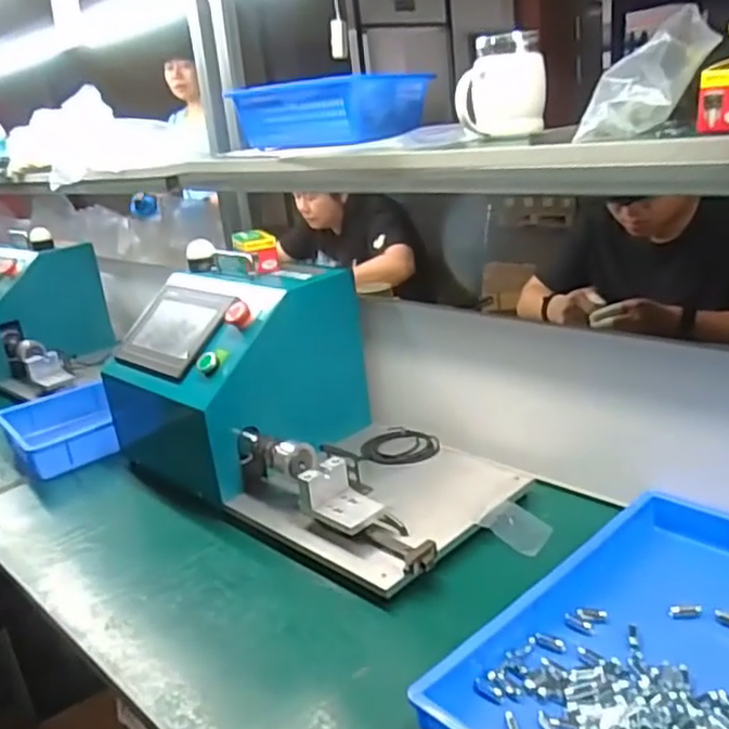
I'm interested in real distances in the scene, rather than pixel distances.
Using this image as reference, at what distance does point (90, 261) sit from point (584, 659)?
1424 mm

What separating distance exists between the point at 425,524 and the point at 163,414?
50.8 cm

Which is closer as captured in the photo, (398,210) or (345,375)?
(345,375)

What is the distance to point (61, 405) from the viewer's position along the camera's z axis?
134.6 centimetres

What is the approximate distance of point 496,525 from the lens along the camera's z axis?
2.829 feet

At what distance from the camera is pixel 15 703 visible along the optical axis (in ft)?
3.75

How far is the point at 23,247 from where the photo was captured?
1.64 meters

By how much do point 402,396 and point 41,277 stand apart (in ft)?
3.14

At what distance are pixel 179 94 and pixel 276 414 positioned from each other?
1823 mm

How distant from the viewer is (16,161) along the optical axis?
1.76 meters

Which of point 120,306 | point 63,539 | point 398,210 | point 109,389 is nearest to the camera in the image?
point 63,539

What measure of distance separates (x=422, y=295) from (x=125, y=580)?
5.284ft

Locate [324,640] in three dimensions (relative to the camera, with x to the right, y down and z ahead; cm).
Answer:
(-4.4, 30.0, 77.8)

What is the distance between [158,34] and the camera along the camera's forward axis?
7.927 ft

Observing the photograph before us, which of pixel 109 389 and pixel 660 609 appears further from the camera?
pixel 109 389

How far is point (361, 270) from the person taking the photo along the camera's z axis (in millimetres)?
1968

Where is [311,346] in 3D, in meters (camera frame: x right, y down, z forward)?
(-0.078, -0.027, 1.052)

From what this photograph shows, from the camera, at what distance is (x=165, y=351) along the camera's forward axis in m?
1.03

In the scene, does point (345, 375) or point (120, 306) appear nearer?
point (345, 375)

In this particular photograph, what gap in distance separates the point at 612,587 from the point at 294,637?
1.125ft

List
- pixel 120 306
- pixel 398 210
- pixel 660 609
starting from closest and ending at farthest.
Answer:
pixel 660 609
pixel 120 306
pixel 398 210

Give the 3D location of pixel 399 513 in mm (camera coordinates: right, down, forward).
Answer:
(43, 187, 896)

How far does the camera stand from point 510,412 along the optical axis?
1054 millimetres
